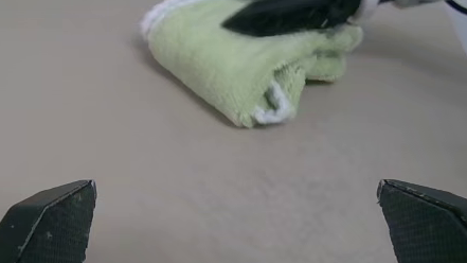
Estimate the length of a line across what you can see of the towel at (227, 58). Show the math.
Physical size ≈ 12.7 cm
Edges: (144, 38), (313, 80)
Size in the image = √((313 − 144)² + (80 − 38)²) = 174 px
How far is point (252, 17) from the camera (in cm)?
27.6
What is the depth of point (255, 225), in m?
0.22
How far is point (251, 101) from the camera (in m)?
0.26
